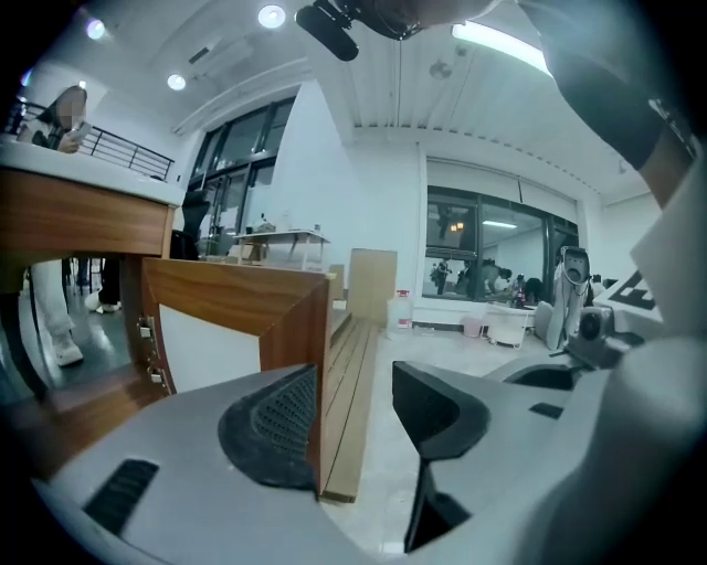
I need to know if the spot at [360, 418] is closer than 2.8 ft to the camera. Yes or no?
Yes
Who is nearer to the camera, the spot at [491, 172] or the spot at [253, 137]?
The spot at [491, 172]
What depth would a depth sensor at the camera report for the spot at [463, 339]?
Approx. 6.0 ft
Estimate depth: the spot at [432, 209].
Approx. 7.1 ft
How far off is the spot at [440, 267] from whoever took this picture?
Approx. 7.1 ft
